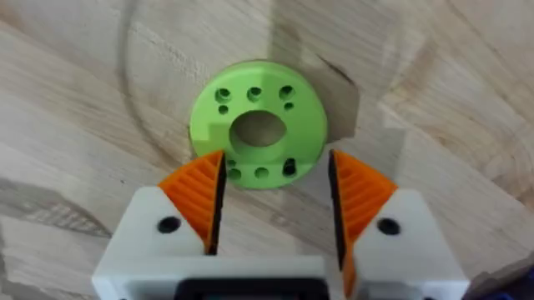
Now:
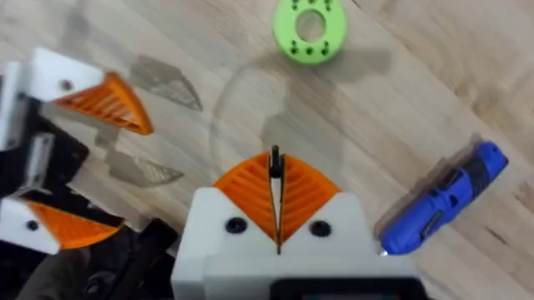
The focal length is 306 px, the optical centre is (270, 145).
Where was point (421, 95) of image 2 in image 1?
[460, 204]
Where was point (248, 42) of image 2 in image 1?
[155, 149]
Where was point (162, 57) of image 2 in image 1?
[23, 178]
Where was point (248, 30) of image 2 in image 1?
[150, 132]
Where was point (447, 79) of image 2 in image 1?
[509, 181]
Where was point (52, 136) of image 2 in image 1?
out of view
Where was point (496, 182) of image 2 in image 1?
out of view
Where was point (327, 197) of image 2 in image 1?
on the gripper
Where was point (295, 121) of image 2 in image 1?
[256, 243]
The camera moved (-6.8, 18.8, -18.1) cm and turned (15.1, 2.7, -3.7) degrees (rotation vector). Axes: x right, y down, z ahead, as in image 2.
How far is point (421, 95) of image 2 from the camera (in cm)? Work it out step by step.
In image 1: (460, 204)
Lens distortion: small
Corrected for the turn = (460, 204) rotated by (-15.1, -2.7, 3.7) degrees = (450, 304)
Disparity in y = 304 - 95 = 209 px
Pixels from centre = 304 - 145 = 159 px
Depth = (focal length * move down - pixels from centre * move ahead) / disparity = (306 * 18.8 - 159 * (-18.1)) / 209 = (5752.8 - (-2877.9)) / 209 = 8630.7 / 209 = 41.3 cm
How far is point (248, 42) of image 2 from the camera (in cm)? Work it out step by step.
In image 1: (155, 149)
Lens distortion: small
Corrected for the turn = (155, 149) rotated by (-15.1, -2.7, 3.7) degrees = (131, 224)
Disparity in y = 224 - 42 = 182 px
Pixels from centre = 224 - 145 = 79 px
Depth = (focal length * move down - pixels from centre * move ahead) / disparity = (306 * 18.8 - 79 * (-18.1)) / 182 = (5752.8 - (-1429.9)) / 182 = 7182.7 / 182 = 39.5 cm
